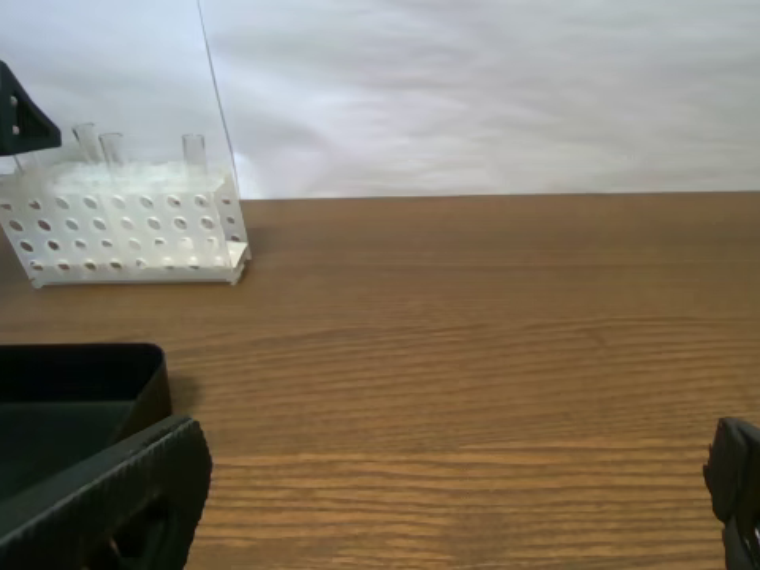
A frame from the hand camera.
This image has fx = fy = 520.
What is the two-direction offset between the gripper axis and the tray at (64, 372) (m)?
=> left: 0.251, down: 0.126
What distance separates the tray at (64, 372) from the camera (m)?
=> 0.324
